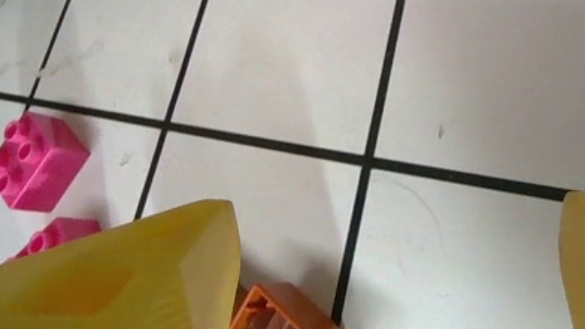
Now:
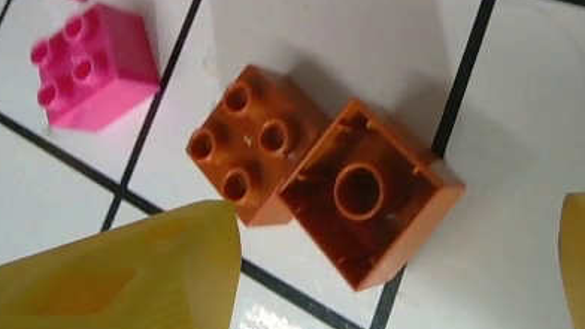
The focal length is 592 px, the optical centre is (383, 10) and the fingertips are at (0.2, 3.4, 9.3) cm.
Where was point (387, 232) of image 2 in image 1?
out of view
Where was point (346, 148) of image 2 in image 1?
[255, 327]
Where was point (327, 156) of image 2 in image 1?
out of view
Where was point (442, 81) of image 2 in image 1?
[335, 253]
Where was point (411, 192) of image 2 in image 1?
out of view
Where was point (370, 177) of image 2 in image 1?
out of view
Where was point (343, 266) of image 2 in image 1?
out of view
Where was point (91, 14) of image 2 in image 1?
[52, 228]
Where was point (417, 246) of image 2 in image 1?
out of view
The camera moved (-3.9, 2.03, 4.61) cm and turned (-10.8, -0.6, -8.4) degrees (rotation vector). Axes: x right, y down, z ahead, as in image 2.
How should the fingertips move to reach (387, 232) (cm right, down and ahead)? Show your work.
Same point in image 1: out of view, so can't triangulate
Depth by eye ≈ 14.1 cm
Right of the camera = (x − centre x) × depth / focal length = (387 − 383) × 14.1 / 592 = 0.1 cm
Down from the camera = (y − centre y) × depth / focal length = (232 − 10) × 14.1 / 592 = 5.3 cm
From the fingertips = (right, down, depth) − fingertips = (0.1, 5.3, 14.1) − (0.2, 3.4, 9.3) = (-0.1, 1.9, 4.8) cm
Between the fingers? no
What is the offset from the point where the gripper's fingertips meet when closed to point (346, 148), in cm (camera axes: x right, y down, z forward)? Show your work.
Same point in image 1: (255, 327)
Lens distortion: small
With the camera's turn undone = (255, 327) rotated by (10.8, 0.6, 8.4) degrees = (237, 176)
Shift in x = 237 − 346 = -109 px
Pixels from centre = 237 − 383 = -146 px
Depth = (focal length × move right − pixels from centre × move ahead) / shift = (592 × (-3.9) − (-146) × 4.61) / (-109) = (-2308.8 − (-673.06)) / (-109) = -1635.74 / (-109) = 15.0 cm
Right of the camera = (x − centre x) × depth / focal length = (346 − 383) × 15.0 / 592 = -0.9 cm
Down from the camera = (y − centre y) × depth / focal length = (148 − 10) × 15.0 / 592 = 3.5 cm
From the fingertips = (right, down, depth) − fingertips = (-0.9, 3.5, 15.0) − (0.2, 3.4, 9.3) = (-1.1, 0.1, 5.7) cm
Between the fingers? no
